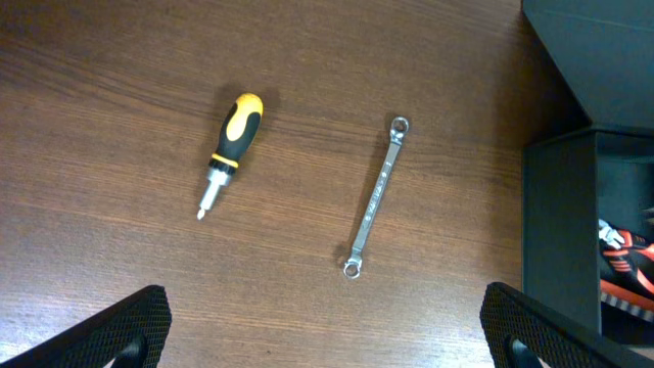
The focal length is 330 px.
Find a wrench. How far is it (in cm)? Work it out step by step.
Pixel: (401, 123)
Edges: (348, 278), (402, 118)
Size in pixels = sqrt((402 - 348)**2 + (278 - 118)**2) = 169 px
Real size ~ 17.0 cm
Depth = focal length * real size / size in pixels = 330 * 17.0 / 169 = 33.2 cm
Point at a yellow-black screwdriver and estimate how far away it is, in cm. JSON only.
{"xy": [241, 123], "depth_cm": 28.7}
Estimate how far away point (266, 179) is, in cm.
31.6
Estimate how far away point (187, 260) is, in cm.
29.7
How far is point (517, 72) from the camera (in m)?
0.374
